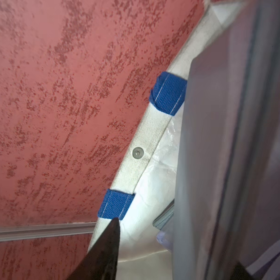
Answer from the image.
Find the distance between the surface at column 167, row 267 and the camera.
23.6 centimeters.

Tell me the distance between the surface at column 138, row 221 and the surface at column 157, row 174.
7.3 centimeters.

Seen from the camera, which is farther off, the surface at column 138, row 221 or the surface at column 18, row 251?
The surface at column 18, row 251.

